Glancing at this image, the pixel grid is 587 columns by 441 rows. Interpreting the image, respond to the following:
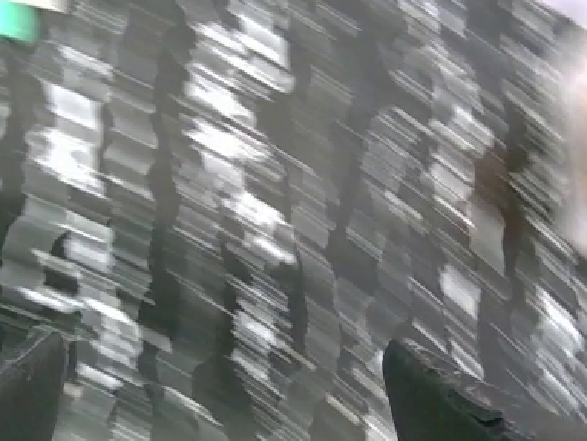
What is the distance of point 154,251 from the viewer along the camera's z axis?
1.180 ft

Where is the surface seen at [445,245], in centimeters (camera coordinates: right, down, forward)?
(12.4, 2.2, 50.7)

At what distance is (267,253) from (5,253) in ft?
0.551

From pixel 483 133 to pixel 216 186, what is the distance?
0.293m

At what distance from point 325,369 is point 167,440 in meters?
0.123

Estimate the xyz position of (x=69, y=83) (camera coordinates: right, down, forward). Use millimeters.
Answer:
(-137, -84, 363)

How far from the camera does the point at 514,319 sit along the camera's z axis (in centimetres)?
52.7

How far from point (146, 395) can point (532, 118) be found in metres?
0.484

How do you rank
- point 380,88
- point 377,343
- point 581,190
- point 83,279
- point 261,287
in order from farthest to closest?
1. point 581,190
2. point 380,88
3. point 377,343
4. point 261,287
5. point 83,279

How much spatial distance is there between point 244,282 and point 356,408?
118mm

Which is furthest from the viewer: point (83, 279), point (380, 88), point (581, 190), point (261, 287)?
point (581, 190)

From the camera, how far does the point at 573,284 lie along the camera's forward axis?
1.933ft

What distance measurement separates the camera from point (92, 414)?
0.309 meters

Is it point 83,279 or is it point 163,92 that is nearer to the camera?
point 83,279

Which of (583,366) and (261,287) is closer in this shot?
(261,287)

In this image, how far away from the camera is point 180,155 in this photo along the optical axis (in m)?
0.391

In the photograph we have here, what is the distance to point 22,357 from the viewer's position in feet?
0.384

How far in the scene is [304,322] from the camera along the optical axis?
40.6 centimetres

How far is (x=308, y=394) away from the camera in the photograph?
390 mm

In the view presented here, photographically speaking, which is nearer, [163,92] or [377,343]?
[163,92]

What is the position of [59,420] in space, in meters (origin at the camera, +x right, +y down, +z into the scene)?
(-0.125, 0.106, 0.299)

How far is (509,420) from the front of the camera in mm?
96

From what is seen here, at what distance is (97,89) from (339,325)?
22.5 cm
